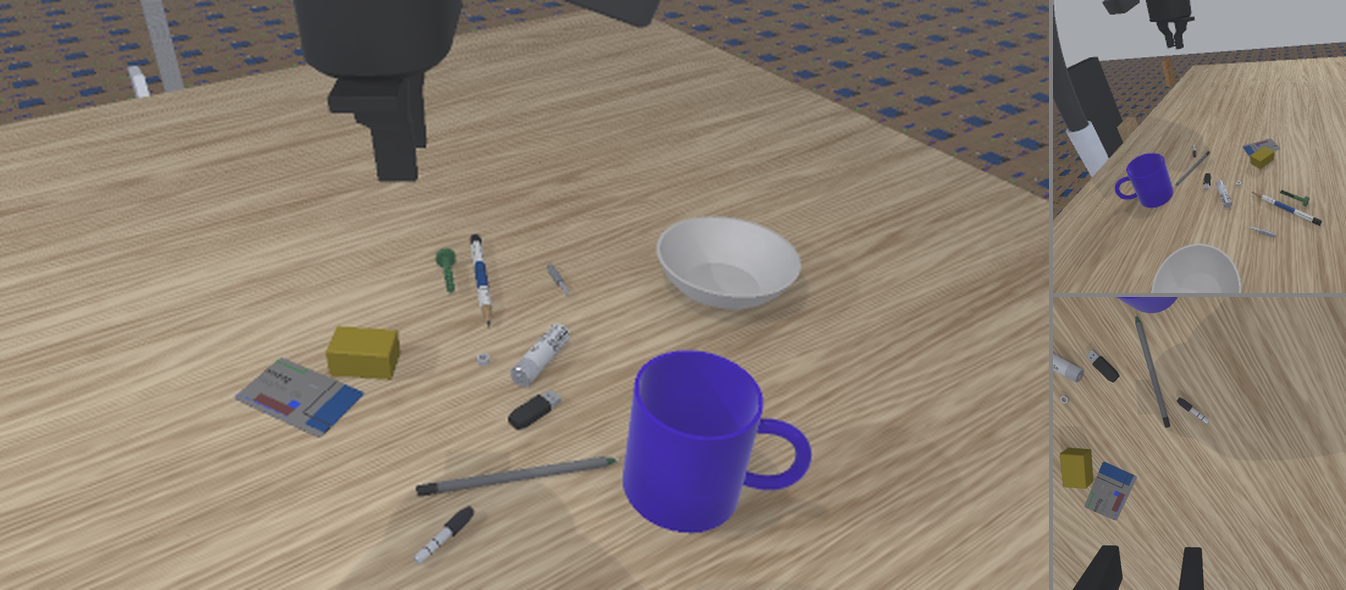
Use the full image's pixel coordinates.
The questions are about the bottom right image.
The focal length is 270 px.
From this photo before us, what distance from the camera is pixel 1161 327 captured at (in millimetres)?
330

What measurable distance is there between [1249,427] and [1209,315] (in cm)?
15.2

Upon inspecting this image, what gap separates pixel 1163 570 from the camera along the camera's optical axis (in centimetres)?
44.9

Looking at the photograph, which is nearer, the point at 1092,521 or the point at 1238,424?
the point at 1238,424

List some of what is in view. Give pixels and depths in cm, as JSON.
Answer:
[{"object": "card", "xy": [1109, 491], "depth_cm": 40.5}, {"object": "battery", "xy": [1054, 362], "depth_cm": 33.2}, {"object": "pen", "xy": [1152, 371], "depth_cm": 34.0}, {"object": "nut", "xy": [1063, 400], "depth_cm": 36.3}, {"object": "plug", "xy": [1192, 410], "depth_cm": 35.3}, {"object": "block", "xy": [1076, 468], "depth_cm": 36.7}]

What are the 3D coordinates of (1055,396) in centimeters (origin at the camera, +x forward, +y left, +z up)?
(36.4, 19.3, 6.3)

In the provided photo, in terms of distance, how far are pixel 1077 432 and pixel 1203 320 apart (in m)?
0.227

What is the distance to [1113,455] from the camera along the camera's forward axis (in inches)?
15.25

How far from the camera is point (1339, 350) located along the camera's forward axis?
329mm

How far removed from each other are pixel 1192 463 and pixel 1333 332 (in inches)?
9.77

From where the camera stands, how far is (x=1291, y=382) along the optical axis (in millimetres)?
344

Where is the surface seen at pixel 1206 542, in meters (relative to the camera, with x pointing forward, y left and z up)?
(0.428, -0.011, -0.159)

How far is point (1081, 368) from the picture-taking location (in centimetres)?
35.0

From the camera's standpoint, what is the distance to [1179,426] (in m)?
0.369

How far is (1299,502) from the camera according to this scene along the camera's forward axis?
39.8cm

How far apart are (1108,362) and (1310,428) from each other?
28.2 cm

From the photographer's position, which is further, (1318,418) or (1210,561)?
(1210,561)
